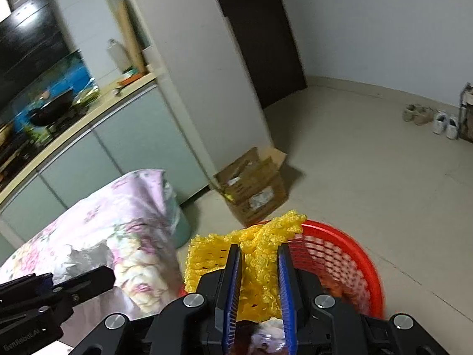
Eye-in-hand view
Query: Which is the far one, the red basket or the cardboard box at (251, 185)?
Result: cardboard box
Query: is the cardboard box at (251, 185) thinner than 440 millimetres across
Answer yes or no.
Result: yes
